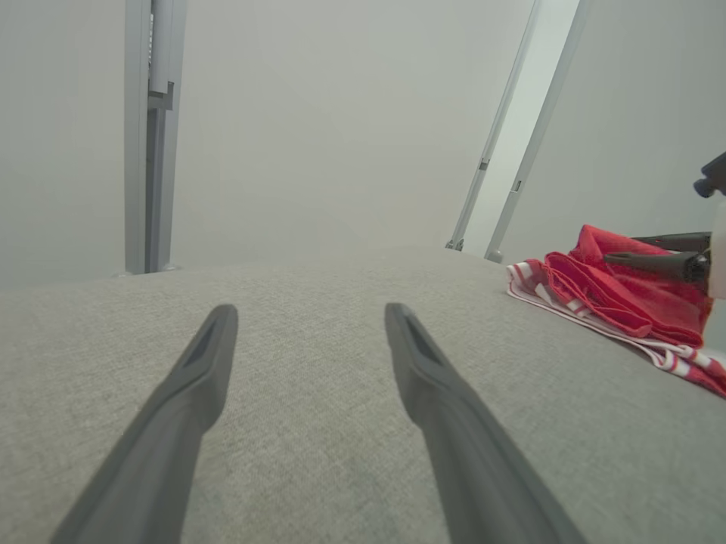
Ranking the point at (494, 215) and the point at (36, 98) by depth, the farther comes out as the point at (494, 215).
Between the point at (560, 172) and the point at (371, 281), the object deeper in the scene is the point at (560, 172).
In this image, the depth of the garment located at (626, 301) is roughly 0.33 m.
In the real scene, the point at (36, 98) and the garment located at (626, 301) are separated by 0.60 m, point to point.
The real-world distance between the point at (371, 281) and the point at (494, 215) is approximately 0.98 m.
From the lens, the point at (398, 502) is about 0.12 m away.
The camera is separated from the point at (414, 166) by 0.95 m.
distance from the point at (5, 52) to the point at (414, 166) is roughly 0.80 m
